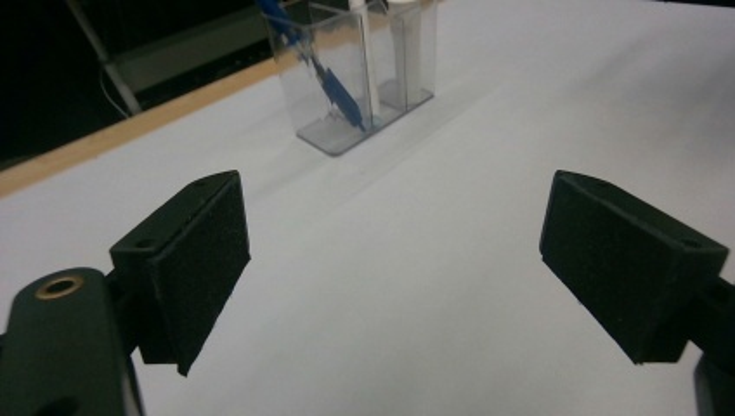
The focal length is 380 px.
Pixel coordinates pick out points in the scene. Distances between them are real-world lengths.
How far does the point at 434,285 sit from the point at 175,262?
0.515 feet

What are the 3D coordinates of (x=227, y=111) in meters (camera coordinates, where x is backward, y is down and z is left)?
(-0.385, -0.099, 0.143)

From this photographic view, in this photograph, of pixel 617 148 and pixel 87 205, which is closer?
pixel 617 148

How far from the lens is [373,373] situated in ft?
0.575

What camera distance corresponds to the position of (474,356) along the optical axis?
6.91 inches

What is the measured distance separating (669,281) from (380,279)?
0.155 meters

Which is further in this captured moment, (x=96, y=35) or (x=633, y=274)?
(x=96, y=35)

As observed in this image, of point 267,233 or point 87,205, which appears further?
point 87,205

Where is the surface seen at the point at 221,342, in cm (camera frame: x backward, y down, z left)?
(-19.6, 7.0, 7.7)

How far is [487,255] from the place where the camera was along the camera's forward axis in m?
0.217

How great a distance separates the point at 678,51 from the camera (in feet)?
1.177

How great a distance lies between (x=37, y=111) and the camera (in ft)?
4.805

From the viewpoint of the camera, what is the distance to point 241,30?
5.469 ft

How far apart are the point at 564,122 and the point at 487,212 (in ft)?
0.407

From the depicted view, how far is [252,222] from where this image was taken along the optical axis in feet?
0.856

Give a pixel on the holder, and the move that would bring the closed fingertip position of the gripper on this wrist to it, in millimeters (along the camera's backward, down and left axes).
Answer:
(364, 78), offset (-171, -99, 12)

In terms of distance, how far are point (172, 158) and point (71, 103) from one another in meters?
1.602

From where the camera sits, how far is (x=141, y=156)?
1.123 feet
